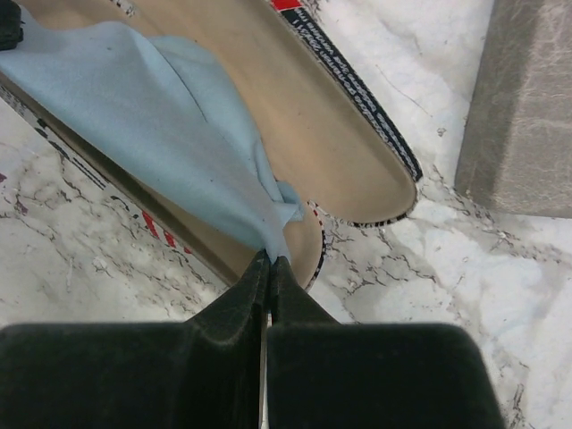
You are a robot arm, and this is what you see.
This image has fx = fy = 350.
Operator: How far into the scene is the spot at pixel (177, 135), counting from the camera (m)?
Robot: That's 0.12 metres.
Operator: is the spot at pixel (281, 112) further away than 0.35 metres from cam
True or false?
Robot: false
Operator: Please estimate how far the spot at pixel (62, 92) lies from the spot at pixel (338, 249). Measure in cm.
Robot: ~14 centimetres
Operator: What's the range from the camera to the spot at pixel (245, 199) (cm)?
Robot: 13 centimetres from the camera.
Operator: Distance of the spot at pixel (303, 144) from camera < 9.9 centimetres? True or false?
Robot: false
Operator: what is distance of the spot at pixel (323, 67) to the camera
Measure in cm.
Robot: It's 14 centimetres away.
